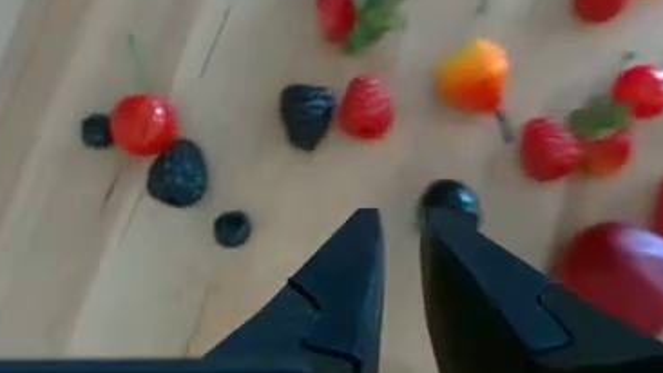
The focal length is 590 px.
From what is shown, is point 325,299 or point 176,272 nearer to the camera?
point 325,299

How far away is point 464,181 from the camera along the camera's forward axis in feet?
0.834

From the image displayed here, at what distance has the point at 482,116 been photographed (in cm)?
25.7

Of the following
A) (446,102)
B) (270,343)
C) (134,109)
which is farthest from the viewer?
(446,102)

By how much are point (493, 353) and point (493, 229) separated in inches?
7.51

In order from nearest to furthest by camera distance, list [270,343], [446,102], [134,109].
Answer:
[270,343] → [134,109] → [446,102]

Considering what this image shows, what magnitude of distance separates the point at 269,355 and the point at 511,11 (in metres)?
0.242

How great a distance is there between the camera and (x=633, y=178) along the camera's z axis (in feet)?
0.842

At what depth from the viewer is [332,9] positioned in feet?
0.784

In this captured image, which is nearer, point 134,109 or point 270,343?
point 270,343

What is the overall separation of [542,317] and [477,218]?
0.580 feet

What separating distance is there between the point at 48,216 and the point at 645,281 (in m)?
0.233

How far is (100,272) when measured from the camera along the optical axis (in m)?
0.246

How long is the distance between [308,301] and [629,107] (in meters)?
0.220

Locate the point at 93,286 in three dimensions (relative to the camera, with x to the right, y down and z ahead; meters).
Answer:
(-0.095, 0.040, 0.245)

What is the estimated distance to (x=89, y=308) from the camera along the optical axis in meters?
0.244

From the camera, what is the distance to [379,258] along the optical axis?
0.303 ft

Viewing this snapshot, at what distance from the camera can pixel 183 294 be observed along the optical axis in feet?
0.807

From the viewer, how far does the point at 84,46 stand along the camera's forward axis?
25.5 centimetres

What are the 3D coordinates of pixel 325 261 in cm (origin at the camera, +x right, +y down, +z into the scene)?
(-0.1, 1.0, 8.4)

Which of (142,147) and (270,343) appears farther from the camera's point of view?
(142,147)

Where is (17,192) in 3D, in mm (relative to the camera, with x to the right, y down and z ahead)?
(-129, 2, 248)

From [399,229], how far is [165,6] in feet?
0.462
